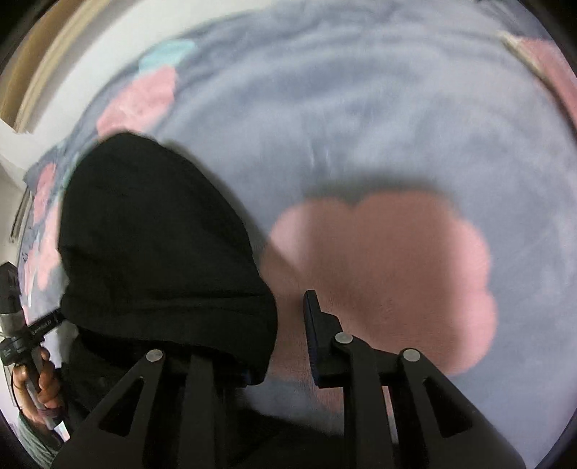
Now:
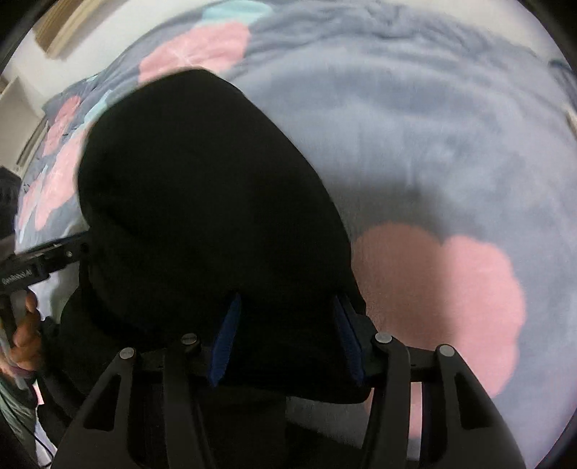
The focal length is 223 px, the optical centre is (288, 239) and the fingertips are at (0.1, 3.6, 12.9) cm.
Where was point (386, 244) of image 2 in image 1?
[297, 224]
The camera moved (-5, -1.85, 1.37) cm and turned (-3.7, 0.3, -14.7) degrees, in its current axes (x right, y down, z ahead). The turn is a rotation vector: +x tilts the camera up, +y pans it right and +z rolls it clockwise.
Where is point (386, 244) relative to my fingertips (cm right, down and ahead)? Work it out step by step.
Same point in image 1: (297, 224)
Lens distortion: too large to triangulate
Depth: about 12.3 cm
Right of the camera: about 5.8 cm
Down from the camera: about 0.2 cm
From the fingertips = (right, down, depth) - fingertips = (5.8, 0.2, 12.3) - (0.1, 3.6, 12.9) = (5.7, -3.4, -0.6) cm
Would closing now pinch that exact spot? no
